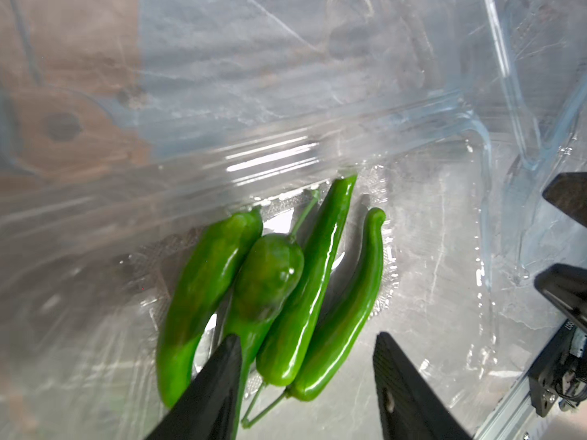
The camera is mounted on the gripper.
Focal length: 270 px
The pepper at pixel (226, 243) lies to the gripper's left.
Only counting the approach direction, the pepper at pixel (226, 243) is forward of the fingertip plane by 2.9 cm.
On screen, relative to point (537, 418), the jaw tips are higher.
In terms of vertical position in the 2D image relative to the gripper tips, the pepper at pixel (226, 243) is further up.
